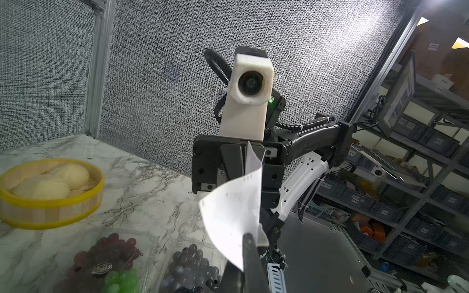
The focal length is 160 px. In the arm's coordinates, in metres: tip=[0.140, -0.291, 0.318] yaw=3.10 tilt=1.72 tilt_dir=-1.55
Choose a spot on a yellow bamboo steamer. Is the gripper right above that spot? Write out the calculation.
Yellow bamboo steamer: pixel (46, 211)
Where the gripper would land: (240, 241)
Error right in the image ~ -0.302 m
Error up in the image ~ 0.191 m
Image right, in the arm's axes = (cos(yaw), sin(yaw)) = (cos(3.10), sin(3.10)) = (-0.999, 0.042)
Image up, in the arm's axes = (-sin(yaw), cos(yaw)) = (-0.042, -0.999)
Move = error right * image right + error up * image up = -0.302 * (-0.999, 0.042) + 0.191 * (-0.042, -0.999) = (0.294, -0.203) m
Target = tip + move = (0.140, -0.291) + (0.294, -0.203) = (0.434, -0.494) m
Distance to move = sqrt(0.294**2 + (-0.203)**2) = 0.357 m
Lined up (within 0.02 m)? 0.357 >= 0.02, so no
